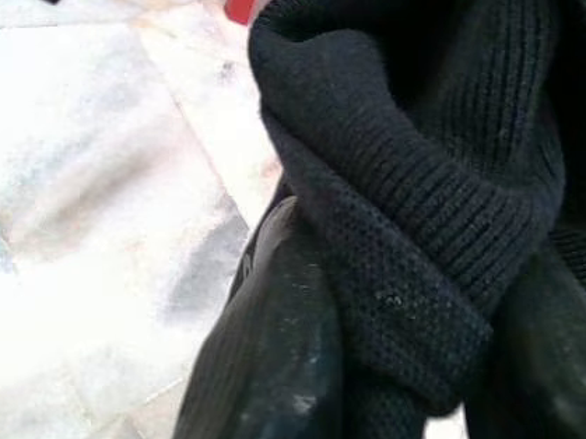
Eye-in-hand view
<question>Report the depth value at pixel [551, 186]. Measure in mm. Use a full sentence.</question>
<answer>The distance between the camera and pixel [551, 186] comes out to 62 mm.</answer>
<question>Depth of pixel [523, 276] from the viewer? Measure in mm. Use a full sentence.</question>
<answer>In this image, the depth of pixel [523, 276] is roughly 61 mm.</answer>
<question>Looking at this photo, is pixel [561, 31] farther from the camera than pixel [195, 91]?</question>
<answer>no</answer>
